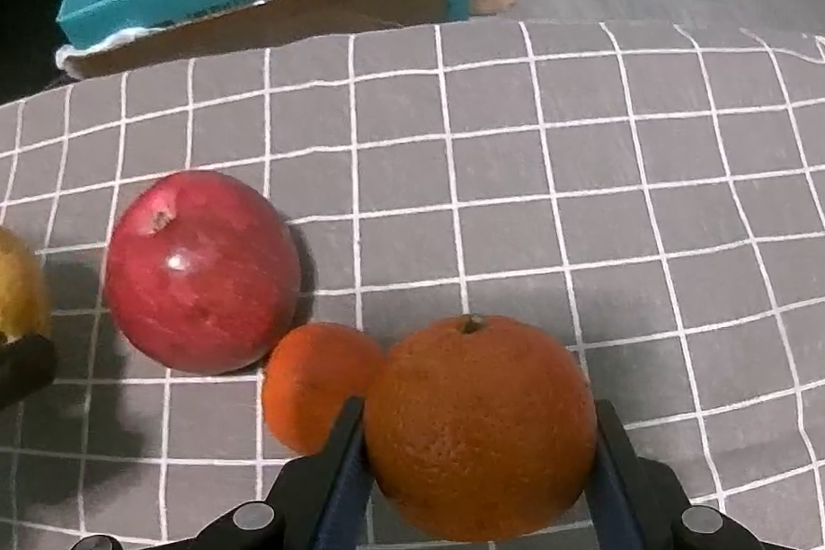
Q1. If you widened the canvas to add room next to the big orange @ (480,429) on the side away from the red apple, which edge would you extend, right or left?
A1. right

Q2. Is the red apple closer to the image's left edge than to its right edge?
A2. yes

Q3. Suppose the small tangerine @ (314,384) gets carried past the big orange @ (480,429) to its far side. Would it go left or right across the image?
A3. right

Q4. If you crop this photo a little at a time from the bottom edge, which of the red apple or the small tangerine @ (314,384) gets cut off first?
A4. the small tangerine

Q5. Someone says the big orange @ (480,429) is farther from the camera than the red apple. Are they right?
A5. no

